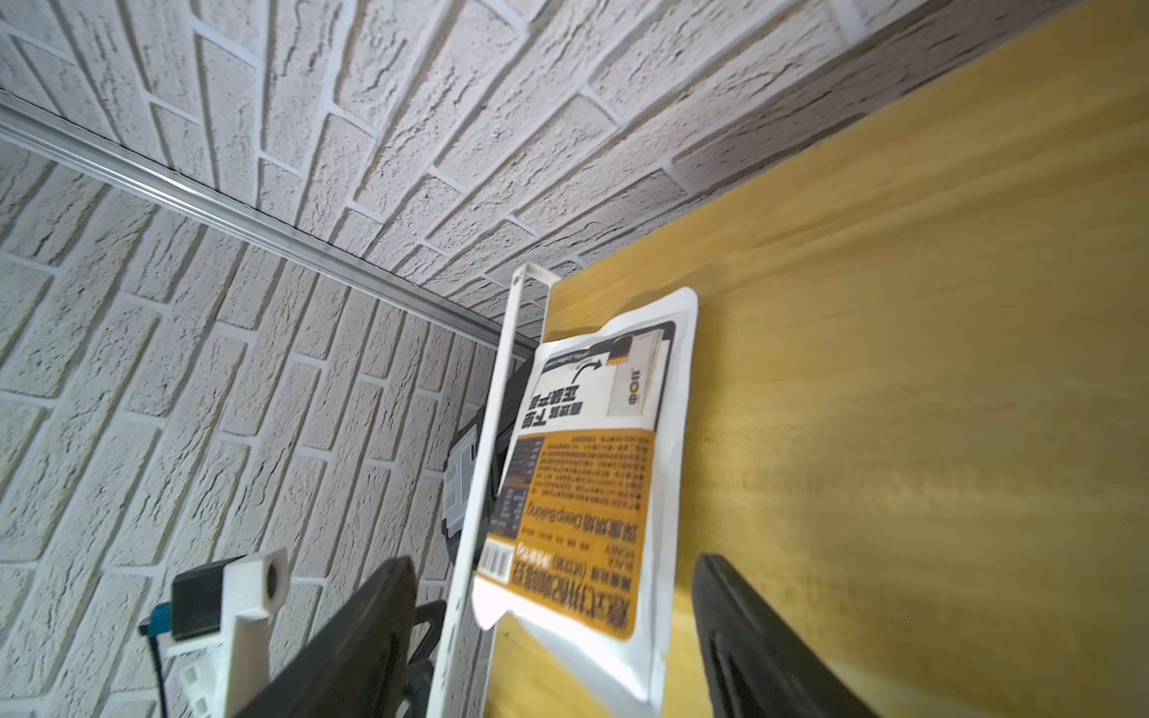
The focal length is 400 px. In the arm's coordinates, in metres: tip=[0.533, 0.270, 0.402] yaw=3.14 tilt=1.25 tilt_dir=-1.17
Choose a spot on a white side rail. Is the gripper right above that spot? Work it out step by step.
White side rail: pixel (490, 435)
Where the gripper would land: (638, 591)
Error right in the picture: about -0.078 m
Error up in the picture: about 0.066 m
Picture right, in the arm's axes = (cos(yaw), sin(yaw)) = (cos(3.14), sin(3.14)) = (-1.000, 0.002)
Picture up, in the arm's axes = (-sin(yaw), cos(yaw)) = (-0.002, -1.000)
Move = error right * picture right + error up * picture up = -0.078 * (-1.000, 0.002) + 0.066 * (-0.002, -1.000) = (0.078, -0.066) m
Goal = tip + move = (0.533, 0.270) + (0.078, -0.066) = (0.611, 0.204) m
Distance to move = sqrt(0.078^2 + (-0.066)^2) = 0.102 m
Lined up (within 0.02 m)? 0.102 >= 0.02, so no
